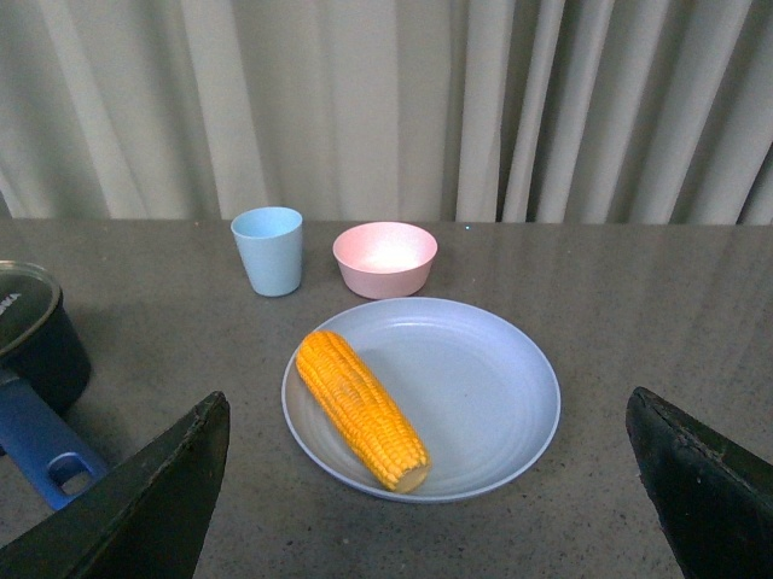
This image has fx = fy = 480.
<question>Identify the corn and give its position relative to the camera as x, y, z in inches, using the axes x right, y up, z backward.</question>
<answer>(-0.7, -3.2, -13.6)</answer>
